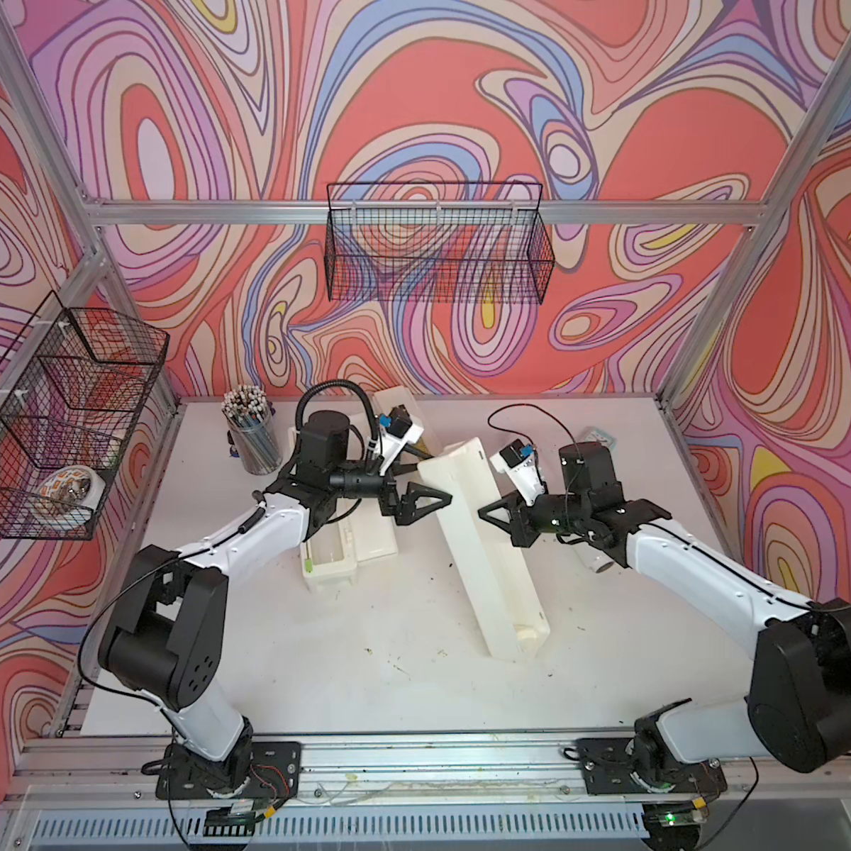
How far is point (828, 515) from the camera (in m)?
0.802
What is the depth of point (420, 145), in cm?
85.5
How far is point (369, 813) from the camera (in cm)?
72.1
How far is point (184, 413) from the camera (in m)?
1.218
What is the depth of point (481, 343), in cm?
116.4
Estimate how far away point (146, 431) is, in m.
1.169
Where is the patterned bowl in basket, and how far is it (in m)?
(81, 485), 0.741 m
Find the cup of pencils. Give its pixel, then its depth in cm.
(247, 411), 95.4 cm
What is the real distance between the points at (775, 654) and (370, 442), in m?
0.494
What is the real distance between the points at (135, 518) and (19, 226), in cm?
56.1
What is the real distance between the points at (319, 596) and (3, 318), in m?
0.642
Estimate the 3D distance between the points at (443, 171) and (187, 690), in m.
0.852
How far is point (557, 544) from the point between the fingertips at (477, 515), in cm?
13.6
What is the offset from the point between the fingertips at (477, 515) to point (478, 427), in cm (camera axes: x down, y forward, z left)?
-13.7, -9.3, 1.3
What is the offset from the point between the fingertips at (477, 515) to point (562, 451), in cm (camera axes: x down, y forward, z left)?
-10.4, -12.9, -9.6
